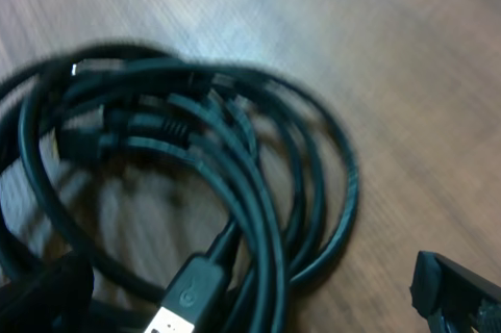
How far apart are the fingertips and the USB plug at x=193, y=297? around 20 millimetres
